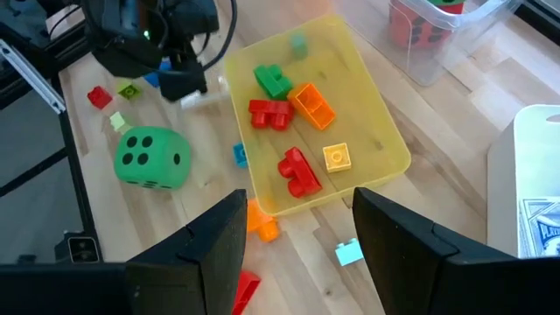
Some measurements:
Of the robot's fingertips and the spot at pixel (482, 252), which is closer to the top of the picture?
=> The robot's fingertips.
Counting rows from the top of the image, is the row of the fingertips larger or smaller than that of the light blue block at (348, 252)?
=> Smaller.
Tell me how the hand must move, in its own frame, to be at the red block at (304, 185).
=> Right: 23 millimeters; down: 111 millimeters; forward: 242 millimeters.
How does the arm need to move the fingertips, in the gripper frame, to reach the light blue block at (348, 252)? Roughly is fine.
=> Right: 72 millimeters; down: 167 millimeters; forward: 178 millimeters.
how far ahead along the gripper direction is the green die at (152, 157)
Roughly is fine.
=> 266 millimeters.
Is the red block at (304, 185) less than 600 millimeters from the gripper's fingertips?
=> Yes.
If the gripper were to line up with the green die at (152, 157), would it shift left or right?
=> Left.
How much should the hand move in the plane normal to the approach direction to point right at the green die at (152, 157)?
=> Left: 181 millimeters; down: 81 millimeters.
